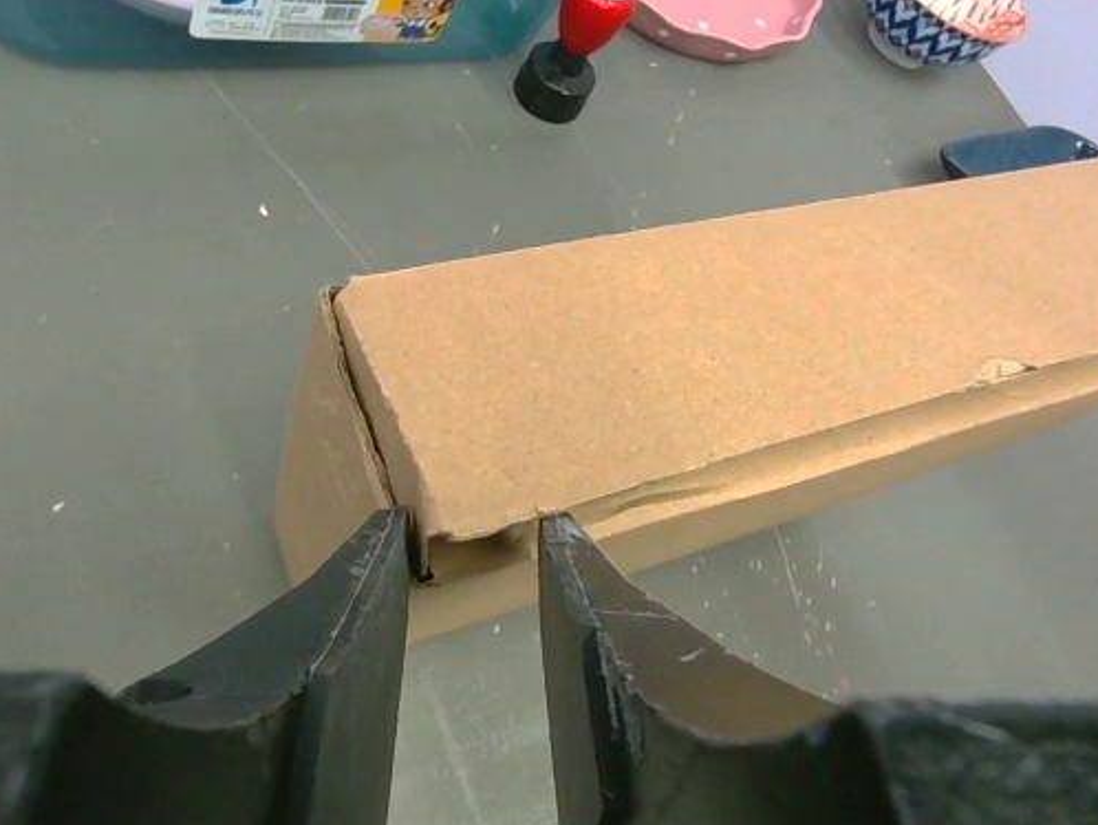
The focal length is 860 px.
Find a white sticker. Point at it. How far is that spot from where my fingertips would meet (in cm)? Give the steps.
Where the fingertips would meet: at (468, 532), depth ~ 14.9 cm
White sticker: at (325, 1), depth ~ 38.3 cm
Ahead = object depth - fingertip depth = 38.3 - 14.9 = 23.4 cm
Right of the fingertips ~ -6.3 cm
Down from the fingertips ~ -20.7 cm
Distance = sqrt(ahead**2 + right**2 + down**2) = sqrt(23.4**2 + (-6.3)**2 + (-20.7)**2) = 31.9 cm
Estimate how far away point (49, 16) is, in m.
0.36
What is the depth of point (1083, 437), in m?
0.50
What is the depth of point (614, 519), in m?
0.16
